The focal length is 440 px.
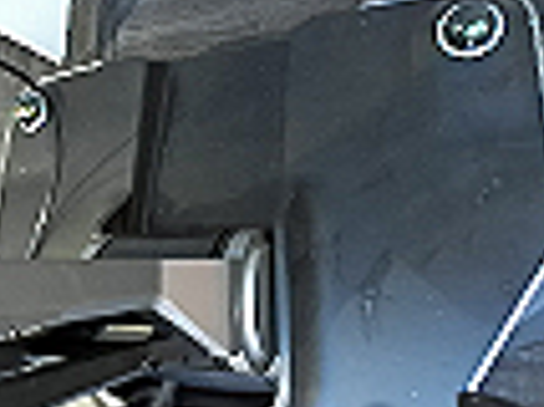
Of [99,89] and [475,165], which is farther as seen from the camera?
[99,89]

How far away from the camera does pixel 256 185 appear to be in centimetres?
49.3

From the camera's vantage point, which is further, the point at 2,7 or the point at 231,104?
the point at 2,7

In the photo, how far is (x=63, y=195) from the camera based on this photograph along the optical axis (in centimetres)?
55.6

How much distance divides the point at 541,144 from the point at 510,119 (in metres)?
0.032

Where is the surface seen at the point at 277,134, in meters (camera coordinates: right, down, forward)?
(0.005, -0.078, 0.504)

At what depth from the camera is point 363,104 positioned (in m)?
0.447

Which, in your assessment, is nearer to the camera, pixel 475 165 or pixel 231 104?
pixel 475 165

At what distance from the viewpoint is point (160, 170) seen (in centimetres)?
54.2

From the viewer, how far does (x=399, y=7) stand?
1.481ft

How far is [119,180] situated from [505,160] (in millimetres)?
404

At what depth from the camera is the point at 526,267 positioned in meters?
0.374

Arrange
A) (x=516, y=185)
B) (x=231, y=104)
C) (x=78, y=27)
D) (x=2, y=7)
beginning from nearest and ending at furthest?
(x=516, y=185)
(x=231, y=104)
(x=2, y=7)
(x=78, y=27)

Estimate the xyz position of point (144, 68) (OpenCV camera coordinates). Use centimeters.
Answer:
(-16.2, -17.2, 55.3)

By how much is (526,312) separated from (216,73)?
42.1 cm

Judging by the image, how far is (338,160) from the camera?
445 millimetres

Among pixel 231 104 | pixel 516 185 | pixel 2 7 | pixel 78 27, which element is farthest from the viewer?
pixel 78 27

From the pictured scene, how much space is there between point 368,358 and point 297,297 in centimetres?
8.1

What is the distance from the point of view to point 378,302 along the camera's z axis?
407 mm

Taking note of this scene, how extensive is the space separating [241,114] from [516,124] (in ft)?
0.926

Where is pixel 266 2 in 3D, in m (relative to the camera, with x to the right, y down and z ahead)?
(-0.010, -0.367, 0.808)

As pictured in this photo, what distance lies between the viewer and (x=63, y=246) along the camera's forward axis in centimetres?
55.0

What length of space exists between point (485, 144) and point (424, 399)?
0.222 meters
